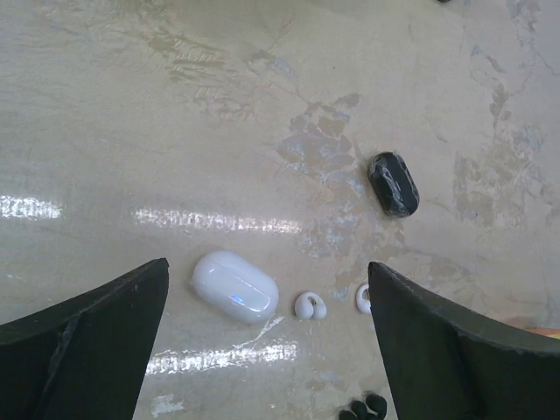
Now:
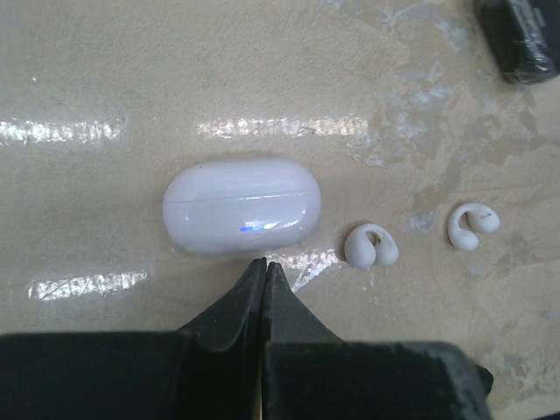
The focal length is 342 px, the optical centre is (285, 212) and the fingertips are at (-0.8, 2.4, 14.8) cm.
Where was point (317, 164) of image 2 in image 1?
[280, 253]
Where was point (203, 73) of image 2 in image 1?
[222, 198]
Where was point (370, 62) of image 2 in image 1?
[312, 199]
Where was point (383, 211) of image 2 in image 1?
[318, 285]
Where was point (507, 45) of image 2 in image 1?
[384, 197]
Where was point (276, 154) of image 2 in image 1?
[257, 248]
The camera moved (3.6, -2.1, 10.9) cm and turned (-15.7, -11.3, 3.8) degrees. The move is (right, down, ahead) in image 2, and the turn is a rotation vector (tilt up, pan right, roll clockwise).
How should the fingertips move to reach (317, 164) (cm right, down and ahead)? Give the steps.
Match in image 1: (280, 253)
Lens distortion: small
Without the rotation = (280, 253) rotated by (15.7, 11.3, -3.8) degrees = (348, 156)
Parallax in x = 348 − 317 = 31 px
Pixels from centre = 348 − 285 = 63 px
Depth = (focal length × move right − pixels from centre × move ahead) ÷ parallax = (342 × 3.6 − 63 × 10.9) ÷ 31 = (1231.2 − 686.7) ÷ 31 = 544.5 ÷ 31 = 17.6 cm
Right of the camera = (x − centre x) × depth ÷ focal length = (317 − 285) × 17.6 ÷ 342 = 1.6 cm
Down from the camera = (y − centre y) × depth ÷ focal length = (164 − 212) × 17.6 ÷ 342 = -2.5 cm
From the fingertips = (right, down, depth) − fingertips = (1.6, -2.5, 17.6) − (-0.8, 2.4, 14.8) = (2.4, -4.9, 2.8) cm
Would closing now pinch that exact spot? no
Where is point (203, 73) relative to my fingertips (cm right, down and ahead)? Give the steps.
Match in image 1: (222, 198)
Lens distortion: small
Without the rotation = (222, 198) rotated by (15.7, 11.3, -3.8) degrees = (285, 104)
Parallax in x = 285 − 203 = 82 px
Pixels from centre = 285 − 285 = 0 px
Depth = (focal length × move right − pixels from centre × move ahead) ÷ parallax = (342 × 3.6 − 0 × 10.9) ÷ 82 = (1231.2 − 0) ÷ 82 = 1231.2 ÷ 82 = 15.0 cm
Right of the camera = (x − centre x) × depth ÷ focal length = (203 − 285) × 15.0 ÷ 342 = -3.6 cm
Down from the camera = (y − centre y) × depth ÷ focal length = (73 − 212) × 15.0 ÷ 342 = -6.1 cm
From the fingertips = (right, down, depth) − fingertips = (-3.6, -6.1, 15.0) − (-0.8, 2.4, 14.8) = (-2.8, -8.5, 0.2) cm
Would closing now pinch that exact spot? no
